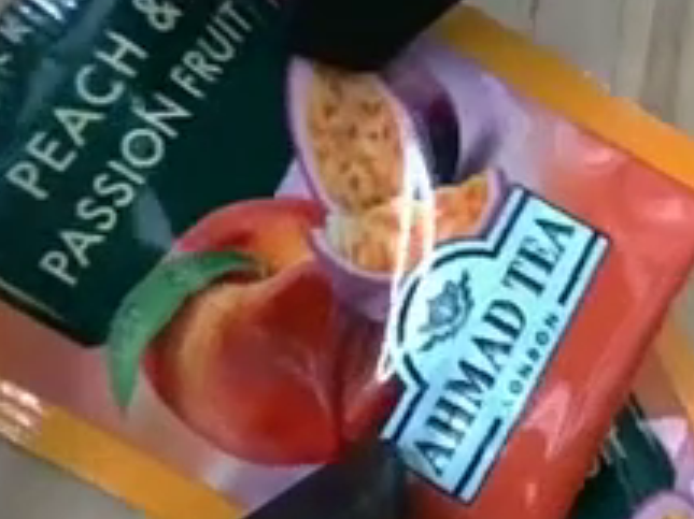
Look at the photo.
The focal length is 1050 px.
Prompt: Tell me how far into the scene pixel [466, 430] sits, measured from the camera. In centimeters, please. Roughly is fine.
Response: Approximately 9 cm

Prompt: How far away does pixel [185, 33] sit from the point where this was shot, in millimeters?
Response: Approximately 100 mm

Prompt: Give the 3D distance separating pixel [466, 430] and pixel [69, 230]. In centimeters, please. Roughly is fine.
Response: Approximately 4 cm

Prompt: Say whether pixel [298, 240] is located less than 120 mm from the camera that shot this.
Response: Yes

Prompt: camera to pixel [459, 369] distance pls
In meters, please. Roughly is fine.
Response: Approximately 0.10 m

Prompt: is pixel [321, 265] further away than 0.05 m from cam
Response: Yes

